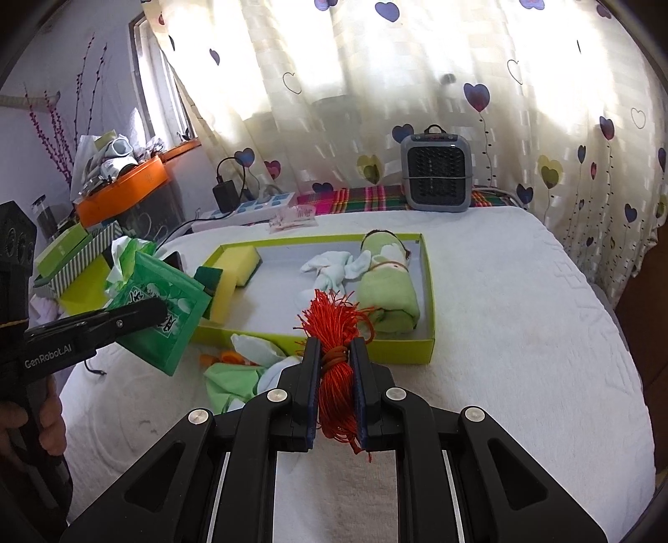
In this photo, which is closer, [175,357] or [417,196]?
[175,357]

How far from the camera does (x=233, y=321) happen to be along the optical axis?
0.864 ft

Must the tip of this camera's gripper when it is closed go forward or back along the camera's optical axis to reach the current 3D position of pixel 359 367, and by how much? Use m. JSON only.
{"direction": "back", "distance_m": 0.035}

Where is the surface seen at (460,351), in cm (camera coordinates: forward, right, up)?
(19.2, 10.8, -6.0)

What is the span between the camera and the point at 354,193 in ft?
1.73

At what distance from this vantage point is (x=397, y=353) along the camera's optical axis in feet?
0.60

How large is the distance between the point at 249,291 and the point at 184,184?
52.1 cm

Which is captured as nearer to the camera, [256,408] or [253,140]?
[256,408]

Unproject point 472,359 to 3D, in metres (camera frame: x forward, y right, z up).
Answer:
(0.183, 0.116, -0.066)

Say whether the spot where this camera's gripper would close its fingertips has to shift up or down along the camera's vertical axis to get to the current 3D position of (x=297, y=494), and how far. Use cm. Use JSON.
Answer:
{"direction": "down", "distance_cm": 10.8}

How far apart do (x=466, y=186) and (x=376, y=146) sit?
0.21 metres

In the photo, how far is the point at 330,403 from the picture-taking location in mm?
103

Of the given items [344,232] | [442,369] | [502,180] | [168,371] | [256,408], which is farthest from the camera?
[502,180]

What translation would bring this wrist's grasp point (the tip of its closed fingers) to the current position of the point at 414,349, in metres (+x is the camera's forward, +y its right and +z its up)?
(0.047, 0.059, -0.014)

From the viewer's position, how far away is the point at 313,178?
0.54m

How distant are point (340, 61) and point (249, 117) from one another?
23.1cm

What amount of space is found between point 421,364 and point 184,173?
0.72 m

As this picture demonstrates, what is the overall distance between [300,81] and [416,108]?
0.752ft

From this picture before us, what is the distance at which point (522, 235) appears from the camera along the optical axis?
0.29 metres

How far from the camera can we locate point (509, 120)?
336 millimetres

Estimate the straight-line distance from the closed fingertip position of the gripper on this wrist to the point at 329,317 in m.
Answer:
0.02

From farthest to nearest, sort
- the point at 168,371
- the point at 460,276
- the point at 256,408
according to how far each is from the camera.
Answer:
the point at 460,276 → the point at 168,371 → the point at 256,408

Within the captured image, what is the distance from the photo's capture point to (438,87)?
0.36m

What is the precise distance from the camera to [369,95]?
15.71 inches

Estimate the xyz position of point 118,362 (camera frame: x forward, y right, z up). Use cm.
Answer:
(24.5, -29.0, -11.1)

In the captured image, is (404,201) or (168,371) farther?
(404,201)

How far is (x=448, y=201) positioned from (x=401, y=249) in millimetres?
201
